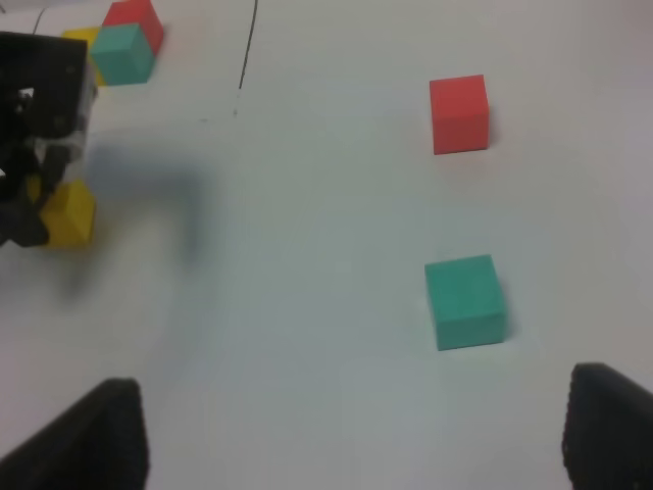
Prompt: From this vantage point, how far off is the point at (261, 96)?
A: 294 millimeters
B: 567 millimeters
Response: B

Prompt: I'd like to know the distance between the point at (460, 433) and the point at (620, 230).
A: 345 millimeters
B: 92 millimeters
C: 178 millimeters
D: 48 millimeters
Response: C

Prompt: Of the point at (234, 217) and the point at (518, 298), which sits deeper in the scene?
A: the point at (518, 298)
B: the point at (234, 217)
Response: B

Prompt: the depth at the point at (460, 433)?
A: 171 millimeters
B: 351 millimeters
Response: B

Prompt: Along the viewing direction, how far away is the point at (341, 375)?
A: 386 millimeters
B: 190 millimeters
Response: A

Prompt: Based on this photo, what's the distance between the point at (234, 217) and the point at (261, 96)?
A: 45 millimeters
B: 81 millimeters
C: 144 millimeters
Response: C

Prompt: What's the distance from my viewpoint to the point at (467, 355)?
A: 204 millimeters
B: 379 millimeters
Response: B

